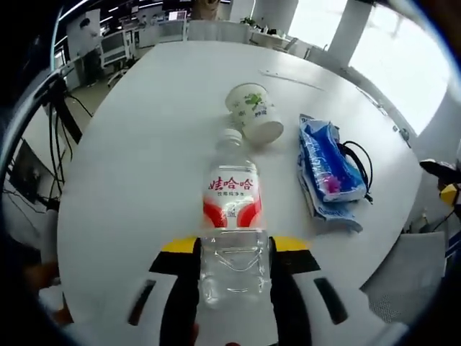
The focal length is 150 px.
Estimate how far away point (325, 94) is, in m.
0.455
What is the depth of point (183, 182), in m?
0.172
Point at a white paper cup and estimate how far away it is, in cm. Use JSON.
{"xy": [250, 104], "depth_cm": 18.9}
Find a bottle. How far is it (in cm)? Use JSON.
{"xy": [234, 261], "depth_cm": 8.0}
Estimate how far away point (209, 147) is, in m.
0.207
